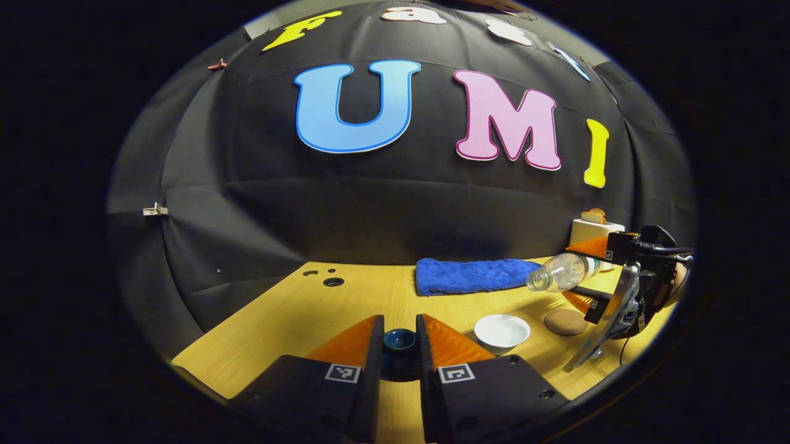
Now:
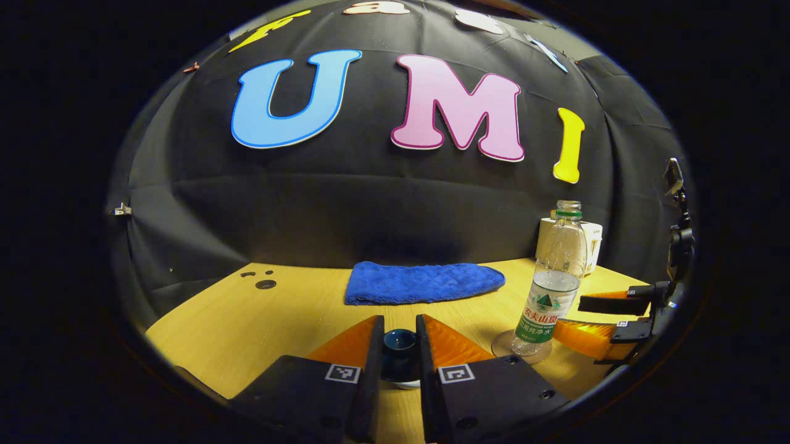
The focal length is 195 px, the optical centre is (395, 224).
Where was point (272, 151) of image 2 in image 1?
[346, 156]
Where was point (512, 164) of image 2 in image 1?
[551, 173]
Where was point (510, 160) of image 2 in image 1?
[549, 169]
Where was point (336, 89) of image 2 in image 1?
[404, 100]
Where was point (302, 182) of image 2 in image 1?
[375, 186]
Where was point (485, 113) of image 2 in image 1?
[529, 128]
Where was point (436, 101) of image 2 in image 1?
[490, 117]
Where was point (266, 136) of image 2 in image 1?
[340, 141]
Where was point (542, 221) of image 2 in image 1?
[574, 221]
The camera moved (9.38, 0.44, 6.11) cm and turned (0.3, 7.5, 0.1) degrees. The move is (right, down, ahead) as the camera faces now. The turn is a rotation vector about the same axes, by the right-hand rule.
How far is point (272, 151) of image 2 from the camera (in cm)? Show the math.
In image 1: (346, 156)
Lens distortion: too large to triangulate
Estimated depth: about 33.5 cm
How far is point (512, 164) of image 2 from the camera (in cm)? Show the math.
In image 1: (551, 173)
Lens distortion: too large to triangulate
Estimated depth: about 40.3 cm
